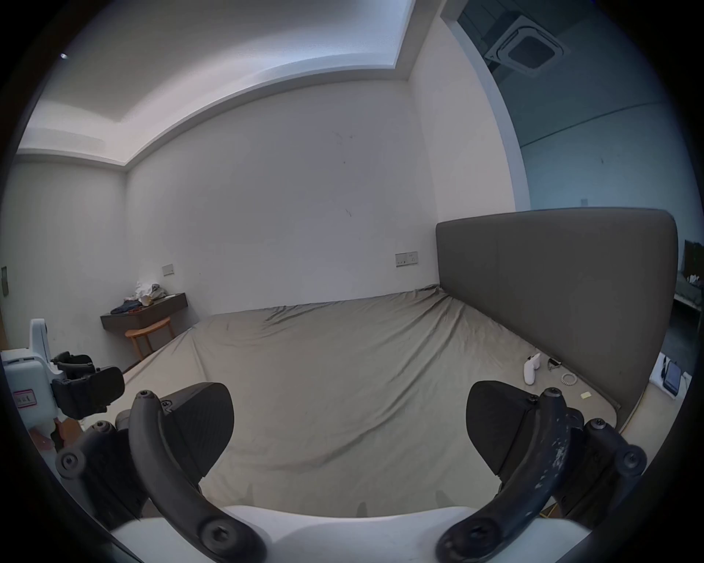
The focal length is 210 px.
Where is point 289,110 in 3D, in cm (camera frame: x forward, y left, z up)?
(129.2, 51.5, 142.3)

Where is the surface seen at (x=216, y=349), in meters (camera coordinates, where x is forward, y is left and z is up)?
(0.943, 0.736, -0.366)

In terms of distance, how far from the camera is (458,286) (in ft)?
3.977

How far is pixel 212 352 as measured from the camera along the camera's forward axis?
906mm

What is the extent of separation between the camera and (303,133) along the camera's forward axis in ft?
4.398

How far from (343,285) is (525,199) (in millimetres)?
1283

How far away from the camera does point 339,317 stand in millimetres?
1244

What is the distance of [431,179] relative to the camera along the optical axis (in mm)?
1400

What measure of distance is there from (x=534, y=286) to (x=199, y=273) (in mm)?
2237

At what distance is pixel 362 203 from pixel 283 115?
1043 millimetres

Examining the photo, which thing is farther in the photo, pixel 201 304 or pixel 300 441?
pixel 201 304

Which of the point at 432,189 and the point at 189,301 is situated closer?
the point at 432,189

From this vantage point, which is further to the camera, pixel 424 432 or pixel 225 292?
pixel 225 292

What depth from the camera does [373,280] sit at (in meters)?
1.559

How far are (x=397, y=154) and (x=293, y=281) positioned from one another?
1270 mm

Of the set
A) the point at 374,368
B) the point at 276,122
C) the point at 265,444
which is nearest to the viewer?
the point at 265,444

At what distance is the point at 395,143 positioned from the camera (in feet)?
4.433

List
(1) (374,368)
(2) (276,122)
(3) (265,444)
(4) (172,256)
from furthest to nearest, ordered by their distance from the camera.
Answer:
(4) (172,256), (2) (276,122), (1) (374,368), (3) (265,444)

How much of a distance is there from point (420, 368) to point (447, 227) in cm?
95.8

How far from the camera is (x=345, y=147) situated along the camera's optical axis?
1366mm

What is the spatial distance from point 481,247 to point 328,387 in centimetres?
92.4

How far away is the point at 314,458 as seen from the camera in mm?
359

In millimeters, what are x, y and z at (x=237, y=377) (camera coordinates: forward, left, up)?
(698, 459, -383)
